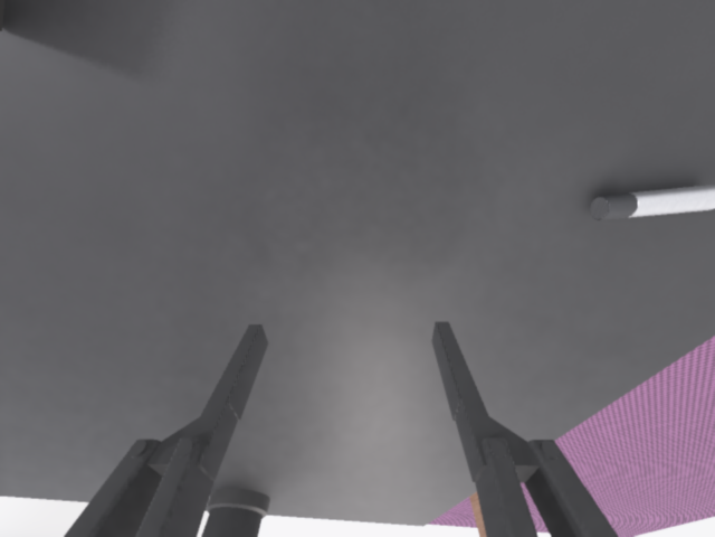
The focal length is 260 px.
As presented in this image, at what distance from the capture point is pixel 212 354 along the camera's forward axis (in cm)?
19.2

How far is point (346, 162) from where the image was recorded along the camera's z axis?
111 mm

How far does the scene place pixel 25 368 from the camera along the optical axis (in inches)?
8.19

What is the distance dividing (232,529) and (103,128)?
48.3cm

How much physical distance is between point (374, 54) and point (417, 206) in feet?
0.19

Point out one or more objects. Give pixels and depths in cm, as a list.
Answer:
- battery (654, 203): 10.9 cm

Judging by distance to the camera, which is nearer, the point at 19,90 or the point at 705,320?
the point at 19,90

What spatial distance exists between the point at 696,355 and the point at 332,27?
6.510ft

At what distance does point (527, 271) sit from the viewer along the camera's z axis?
14.2cm

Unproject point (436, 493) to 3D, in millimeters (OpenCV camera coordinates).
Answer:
(114, 327, 379)

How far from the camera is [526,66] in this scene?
0.298ft

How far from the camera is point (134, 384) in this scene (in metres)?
0.22

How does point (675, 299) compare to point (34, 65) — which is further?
point (675, 299)

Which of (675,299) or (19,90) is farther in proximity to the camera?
(675,299)

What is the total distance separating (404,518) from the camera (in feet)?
1.53

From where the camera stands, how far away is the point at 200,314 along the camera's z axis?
0.550 feet

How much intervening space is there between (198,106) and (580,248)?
18.6cm

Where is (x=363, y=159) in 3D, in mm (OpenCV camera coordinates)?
(3, -46, 110)
